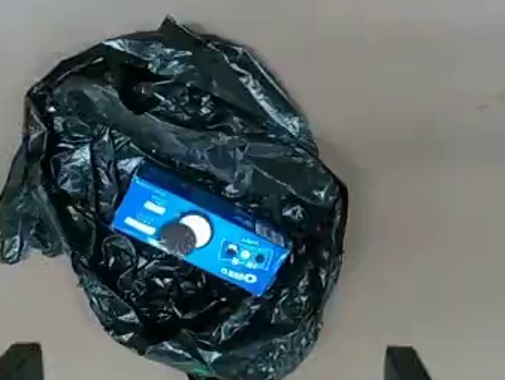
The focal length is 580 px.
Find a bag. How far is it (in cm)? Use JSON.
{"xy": [172, 264], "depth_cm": 64.8}
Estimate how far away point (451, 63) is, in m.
0.596
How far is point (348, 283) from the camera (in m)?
0.668
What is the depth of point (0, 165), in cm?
61.8
